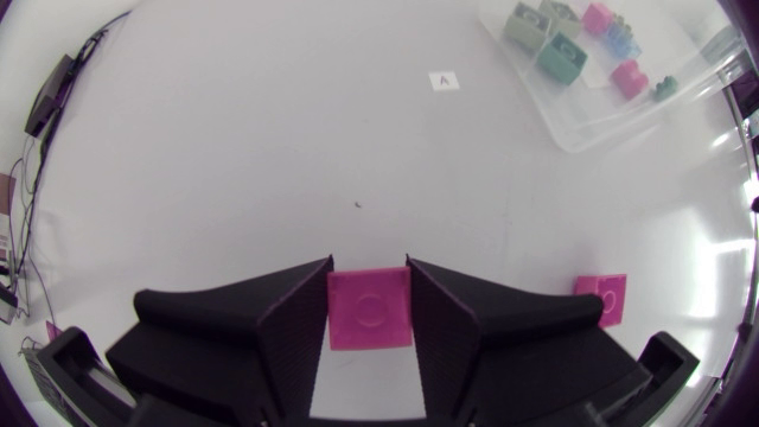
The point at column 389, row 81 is 0.0 inches above the table.
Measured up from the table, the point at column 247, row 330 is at 3.9 inches.
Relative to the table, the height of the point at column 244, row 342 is 3.9 inches.
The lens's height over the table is 5.5 inches.
